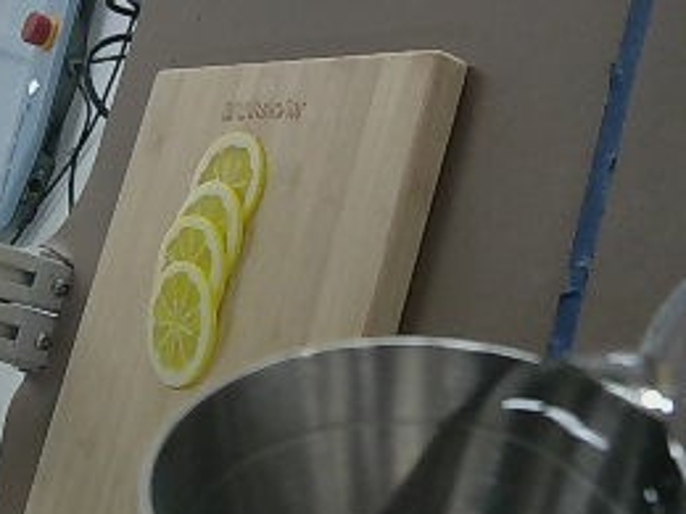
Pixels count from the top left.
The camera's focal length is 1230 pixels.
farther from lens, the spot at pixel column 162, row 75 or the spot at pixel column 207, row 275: the spot at pixel column 162, row 75
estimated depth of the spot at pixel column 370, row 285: 49 centimetres
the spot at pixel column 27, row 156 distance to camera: 103 centimetres
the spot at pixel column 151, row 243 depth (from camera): 64 centimetres
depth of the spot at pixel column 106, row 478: 61 centimetres
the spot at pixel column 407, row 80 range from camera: 51 centimetres
